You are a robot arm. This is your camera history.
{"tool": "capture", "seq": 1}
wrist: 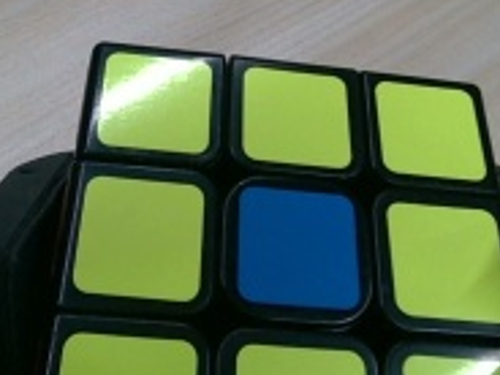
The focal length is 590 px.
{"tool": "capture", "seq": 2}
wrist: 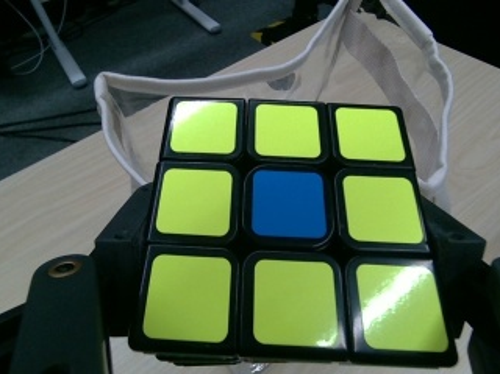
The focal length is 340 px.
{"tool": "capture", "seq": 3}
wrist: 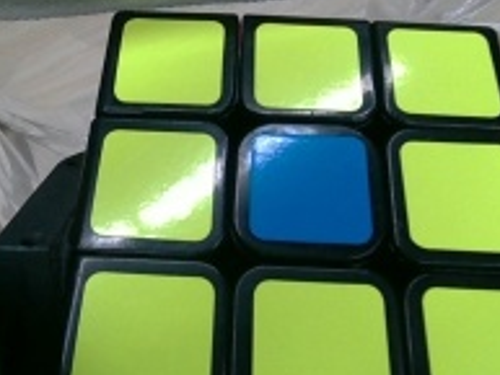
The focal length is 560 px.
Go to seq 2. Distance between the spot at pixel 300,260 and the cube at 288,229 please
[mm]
7 mm
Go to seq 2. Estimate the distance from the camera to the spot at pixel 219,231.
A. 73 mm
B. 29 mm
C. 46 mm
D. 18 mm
A
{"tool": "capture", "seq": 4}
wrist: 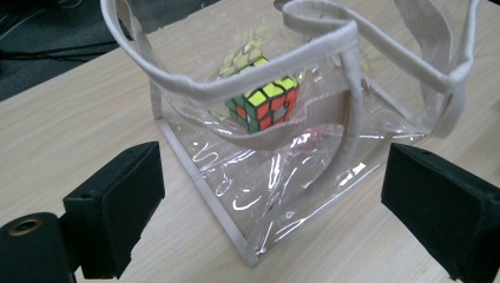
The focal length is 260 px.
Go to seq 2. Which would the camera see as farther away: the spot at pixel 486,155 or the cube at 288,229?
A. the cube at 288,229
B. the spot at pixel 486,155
B
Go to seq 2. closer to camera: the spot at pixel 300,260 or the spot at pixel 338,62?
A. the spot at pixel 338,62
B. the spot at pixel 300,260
B
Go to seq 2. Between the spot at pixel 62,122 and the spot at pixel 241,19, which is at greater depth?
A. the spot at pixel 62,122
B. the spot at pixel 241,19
B
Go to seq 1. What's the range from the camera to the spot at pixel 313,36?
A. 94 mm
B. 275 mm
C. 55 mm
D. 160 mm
D
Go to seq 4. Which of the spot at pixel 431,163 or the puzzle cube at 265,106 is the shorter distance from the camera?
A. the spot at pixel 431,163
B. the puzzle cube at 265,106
A
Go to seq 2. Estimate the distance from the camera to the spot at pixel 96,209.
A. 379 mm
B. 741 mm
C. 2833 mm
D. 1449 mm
A
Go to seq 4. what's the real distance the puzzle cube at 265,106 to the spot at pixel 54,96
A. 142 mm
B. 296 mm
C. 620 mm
B
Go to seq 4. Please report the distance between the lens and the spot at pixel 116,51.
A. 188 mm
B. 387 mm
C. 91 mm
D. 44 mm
B
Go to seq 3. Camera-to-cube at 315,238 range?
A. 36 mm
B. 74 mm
B
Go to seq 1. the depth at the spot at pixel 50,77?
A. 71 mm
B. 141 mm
B
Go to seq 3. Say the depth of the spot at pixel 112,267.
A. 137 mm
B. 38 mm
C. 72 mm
C
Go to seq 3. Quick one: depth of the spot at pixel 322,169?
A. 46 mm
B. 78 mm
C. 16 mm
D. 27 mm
B
